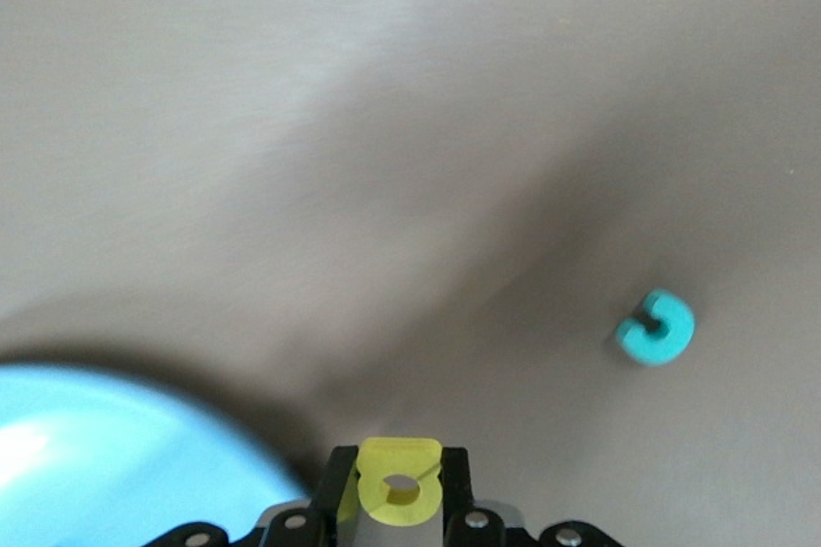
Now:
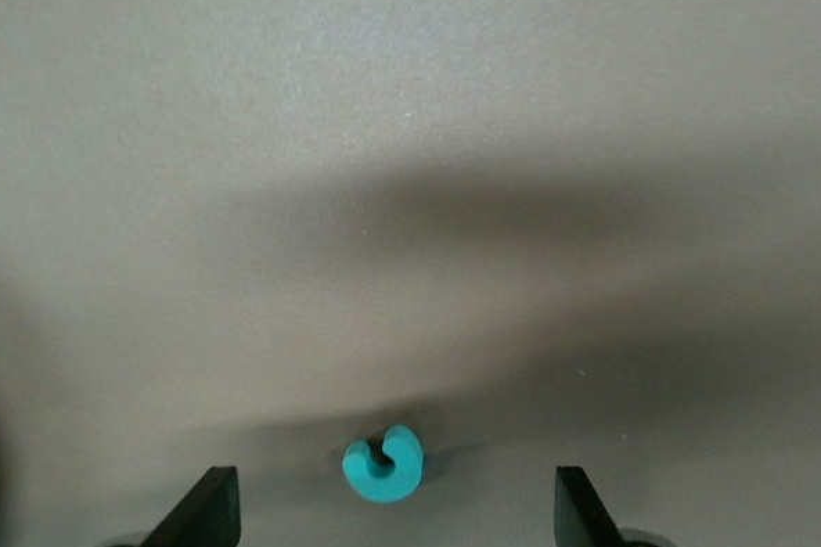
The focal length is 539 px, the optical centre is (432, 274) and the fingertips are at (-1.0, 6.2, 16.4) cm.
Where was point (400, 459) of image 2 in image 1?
[672, 314]
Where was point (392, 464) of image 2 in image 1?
[661, 326]
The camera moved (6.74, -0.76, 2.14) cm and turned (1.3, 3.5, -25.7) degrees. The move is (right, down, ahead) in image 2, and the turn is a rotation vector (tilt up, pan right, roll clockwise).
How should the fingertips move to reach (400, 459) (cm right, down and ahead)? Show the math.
Match in image 1: (672, 314)
Lens distortion: small
Corrected for the turn = (672, 314) rotated by (-1.3, -3.5, 25.7) degrees = (593, 416)
Shift in x = 593 - 400 = 193 px
Pixels from centre = 593 - 432 = 161 px
Depth = (focal length * move right - pixels from centre * move ahead) / shift = (539 * 6.74 - 161 * 2.14) / 193 = (3632.86 - 344.54) / 193 = 3288.32 / 193 = 17.0 cm
Right of the camera = (x - centre x) * depth / focal length = (400 - 432) * 17.0 / 539 = -1.0 cm
Down from the camera = (y - centre y) * depth / focal length = (459 - 274) * 17.0 / 539 = 5.8 cm
From the fingertips = (right, down, depth) - fingertips = (-1.0, 5.8, 17.0) - (-1.0, 6.2, 16.4) = (0.0, -0.4, 0.6) cm
Between the fingers? maybe
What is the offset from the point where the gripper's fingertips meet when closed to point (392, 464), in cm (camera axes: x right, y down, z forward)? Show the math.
Match in image 1: (661, 326)
Lens distortion: small
Corrected for the turn = (661, 326) rotated by (-1.3, -3.5, 25.7) degrees = (578, 422)
Shift in x = 578 - 392 = 186 px
Pixels from centre = 578 - 432 = 146 px
Depth = (focal length * move right - pixels from centre * move ahead) / shift = (539 * 6.74 - 146 * 2.14) / 186 = (3632.86 - 312.44) / 186 = 3320.42 / 186 = 17.9 cm
Right of the camera = (x - centre x) * depth / focal length = (392 - 432) * 17.9 / 539 = -1.3 cm
Down from the camera = (y - centre y) * depth / focal length = (464 - 274) * 17.9 / 539 = 6.3 cm
From the fingertips = (right, down, depth) - fingertips = (-1.3, 6.3, 17.9) - (-1.0, 6.2, 16.4) = (-0.3, 0.1, 1.5) cm
Between the fingers? maybe
